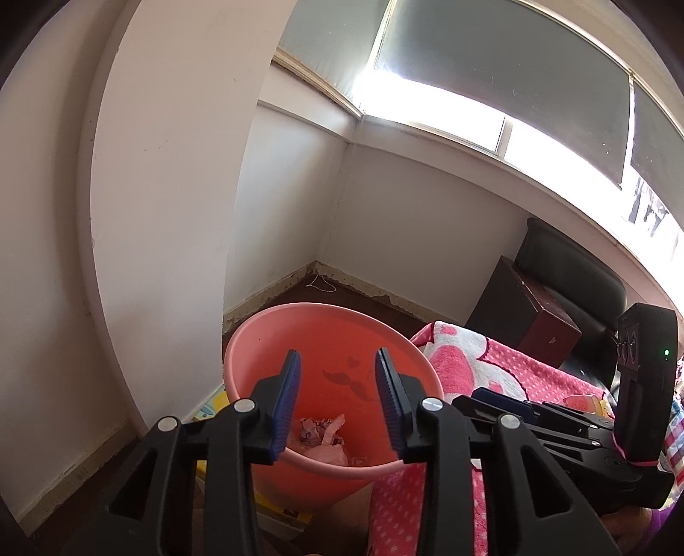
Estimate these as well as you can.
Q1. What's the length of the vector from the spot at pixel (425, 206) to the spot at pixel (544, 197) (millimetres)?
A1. About 654 millimetres

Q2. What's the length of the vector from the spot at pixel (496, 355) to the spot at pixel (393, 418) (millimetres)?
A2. About 413 millimetres

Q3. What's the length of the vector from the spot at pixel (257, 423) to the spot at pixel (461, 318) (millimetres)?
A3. About 1538 millimetres

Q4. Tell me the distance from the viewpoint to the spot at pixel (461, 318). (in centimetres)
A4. About 142.3 centimetres

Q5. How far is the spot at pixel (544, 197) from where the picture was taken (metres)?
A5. About 0.962 metres

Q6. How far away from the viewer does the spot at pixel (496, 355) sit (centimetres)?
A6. About 39.9 centimetres

